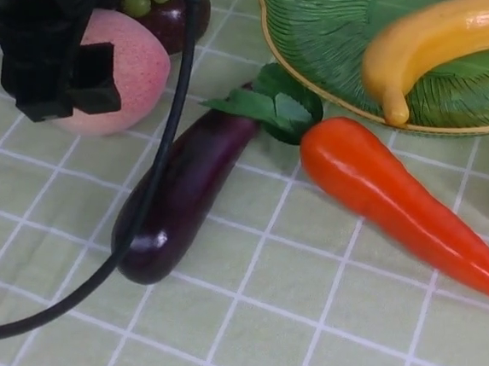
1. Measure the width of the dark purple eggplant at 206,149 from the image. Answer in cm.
About 3.2 cm across.
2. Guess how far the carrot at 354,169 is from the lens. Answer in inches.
Around 16.8 in.
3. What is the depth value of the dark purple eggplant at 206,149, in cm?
Its depth is about 44.7 cm.
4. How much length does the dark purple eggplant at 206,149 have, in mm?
Around 112 mm, longest side.
